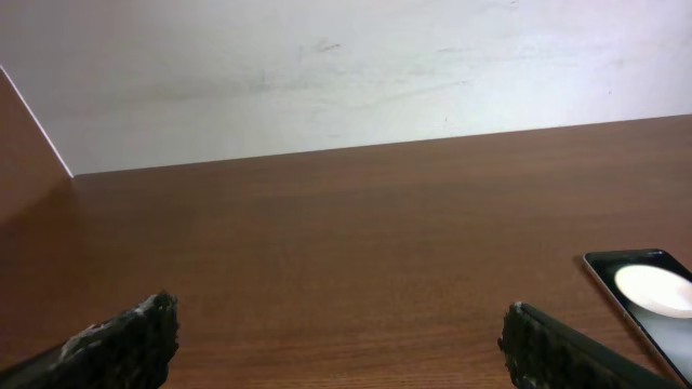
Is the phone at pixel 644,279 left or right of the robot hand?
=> I'm going with right.
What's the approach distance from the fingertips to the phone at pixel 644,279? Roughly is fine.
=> Something like 0.16 m.
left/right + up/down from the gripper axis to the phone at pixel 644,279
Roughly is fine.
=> It's 0.25 m to the right and 0.12 m down in the gripper's frame.
